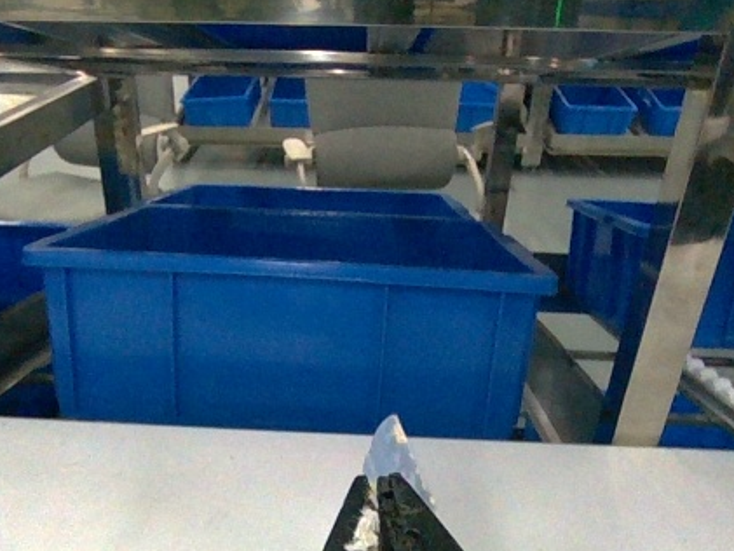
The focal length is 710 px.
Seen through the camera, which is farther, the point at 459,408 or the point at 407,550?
the point at 459,408

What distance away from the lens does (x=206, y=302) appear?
0.620 meters

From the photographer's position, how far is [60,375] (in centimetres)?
63.8

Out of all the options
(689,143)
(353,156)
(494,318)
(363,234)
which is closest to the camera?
(689,143)

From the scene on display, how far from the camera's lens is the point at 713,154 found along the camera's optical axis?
493mm

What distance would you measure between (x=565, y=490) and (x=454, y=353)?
0.156 m

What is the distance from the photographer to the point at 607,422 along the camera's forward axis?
0.606 metres

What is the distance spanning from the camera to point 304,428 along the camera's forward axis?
0.653 meters

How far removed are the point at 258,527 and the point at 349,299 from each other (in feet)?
0.712

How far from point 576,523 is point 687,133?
0.933ft

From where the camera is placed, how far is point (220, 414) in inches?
25.64

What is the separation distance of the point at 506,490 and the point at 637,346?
0.151 m

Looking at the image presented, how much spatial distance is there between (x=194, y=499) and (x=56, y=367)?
22.6cm

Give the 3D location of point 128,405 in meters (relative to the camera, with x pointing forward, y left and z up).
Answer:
(0.647, 0.227, -0.124)

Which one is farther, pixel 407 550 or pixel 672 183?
pixel 672 183

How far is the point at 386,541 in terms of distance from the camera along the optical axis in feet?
0.281

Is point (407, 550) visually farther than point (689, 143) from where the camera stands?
No

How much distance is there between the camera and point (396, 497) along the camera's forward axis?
0.091 metres

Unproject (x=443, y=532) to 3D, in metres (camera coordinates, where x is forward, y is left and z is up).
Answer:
(0.084, -0.009, -0.031)

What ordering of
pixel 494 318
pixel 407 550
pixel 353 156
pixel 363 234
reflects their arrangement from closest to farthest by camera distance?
pixel 407 550 → pixel 494 318 → pixel 363 234 → pixel 353 156

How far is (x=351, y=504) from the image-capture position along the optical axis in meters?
0.089

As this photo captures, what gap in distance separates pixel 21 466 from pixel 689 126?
552 millimetres

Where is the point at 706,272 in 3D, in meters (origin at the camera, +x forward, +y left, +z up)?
(0.530, -0.245, 0.001)
